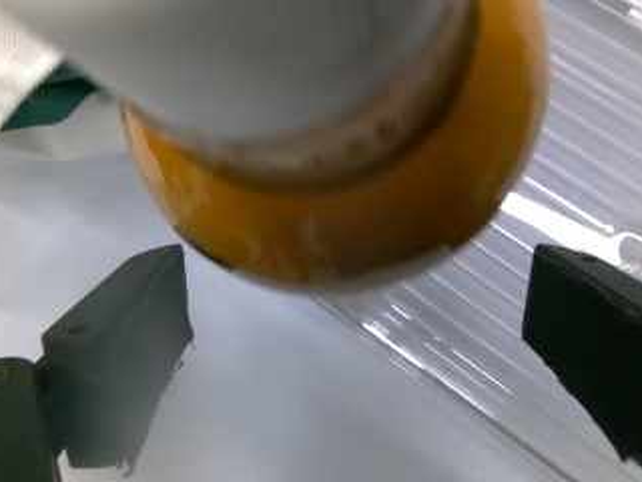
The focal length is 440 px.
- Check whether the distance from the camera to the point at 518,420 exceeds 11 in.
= Nope
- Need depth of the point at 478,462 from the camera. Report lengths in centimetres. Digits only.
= 17.9
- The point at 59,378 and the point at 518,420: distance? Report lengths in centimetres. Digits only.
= 17.1
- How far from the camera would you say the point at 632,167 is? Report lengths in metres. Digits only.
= 0.171
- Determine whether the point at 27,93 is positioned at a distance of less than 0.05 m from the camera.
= Nope
